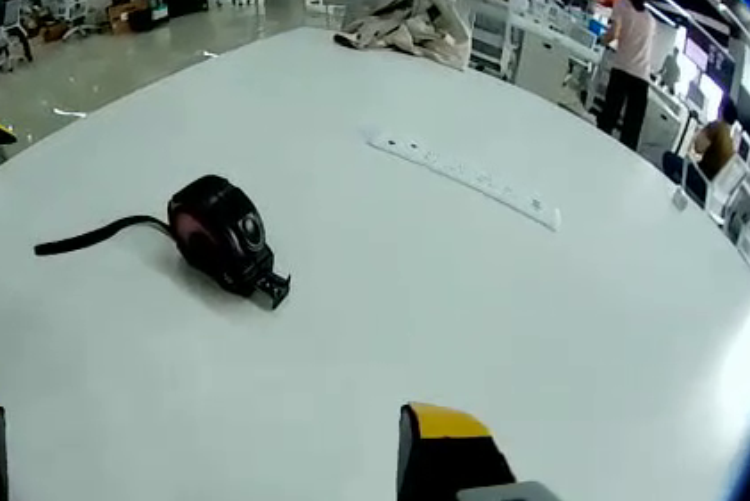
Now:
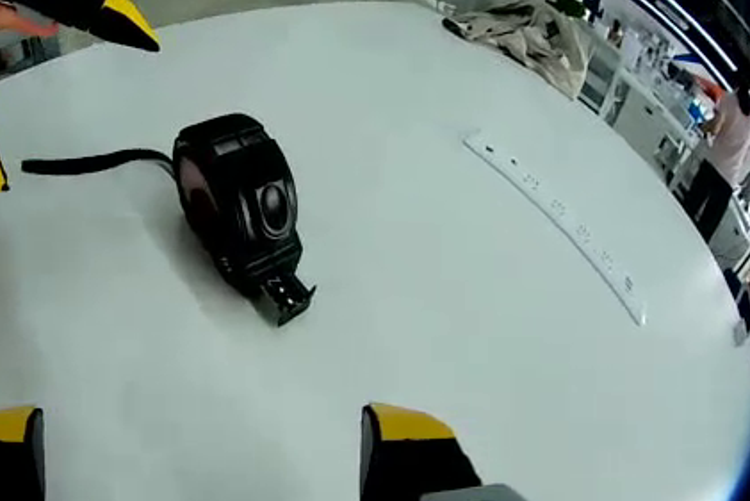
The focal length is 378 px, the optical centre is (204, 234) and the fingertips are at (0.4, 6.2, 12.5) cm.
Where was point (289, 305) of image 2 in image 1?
[276, 293]
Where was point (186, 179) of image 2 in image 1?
[183, 228]
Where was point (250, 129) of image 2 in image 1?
[221, 184]
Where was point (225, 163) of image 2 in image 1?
[213, 210]
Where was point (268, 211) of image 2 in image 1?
[248, 233]
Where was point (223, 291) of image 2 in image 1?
[226, 298]
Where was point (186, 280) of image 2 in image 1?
[197, 297]
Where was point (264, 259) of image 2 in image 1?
[252, 266]
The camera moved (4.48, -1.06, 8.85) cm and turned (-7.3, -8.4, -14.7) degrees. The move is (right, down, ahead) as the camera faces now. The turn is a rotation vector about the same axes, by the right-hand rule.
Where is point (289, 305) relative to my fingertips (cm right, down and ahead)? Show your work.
Match in image 1: (276, 293)
Lens distortion: small
With the camera's turn undone = (276, 293) rotated by (7.3, 8.4, 14.7) degrees = (322, 270)
Parallax in y = 270 - 305 = -35 px
Pixels from centre = 270 - 234 = 36 px
Depth = (focal length × move down - pixels from centre × move ahead) / parallax = (378 × (-1.06) - 36 × 8.85) / (-35) = (-400.68 - 318.6) / (-35) = -719.28 / (-35) = 20.6 cm
Right of the camera ≈ 4.8 cm
Down from the camera ≈ 4.0 cm
Offset = (right, down, depth) - fingertips = (4.8, 4.0, 20.6) - (0.4, 6.2, 12.5) = (4.4, -2.2, 8.1) cm
Between the fingers? no
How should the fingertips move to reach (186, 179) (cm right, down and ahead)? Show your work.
Match in image 1: (183, 228)
Lens distortion: small
With the camera's turn undone = (183, 228) rotated by (7.3, 8.4, 14.7) degrees = (247, 182)
Parallax in x = 247 - 186 = 61 px
Pixels from centre = 247 - 204 = 43 px
Depth = (focal length × move right - pixels from centre × move ahead) / parallax = (378 × 4.48 - 43 × 8.85) / 61 = (1693.44 - 380.55) / 61 = 1312.89 / 61 = 21.5 cm
Right of the camera = (x - centre x) × depth / focal length = (186 - 204) × 21.5 / 378 = -1.0 cm
Down from the camera = (y - centre y) × depth / focal length = (179 - 234) × 21.5 / 378 = -3.1 cm
Offset = (right, down, depth) - fingertips = (-1.0, -3.1, 21.5) - (0.4, 6.2, 12.5) = (-1.4, -9.3, 9.0) cm
Between the fingers? no
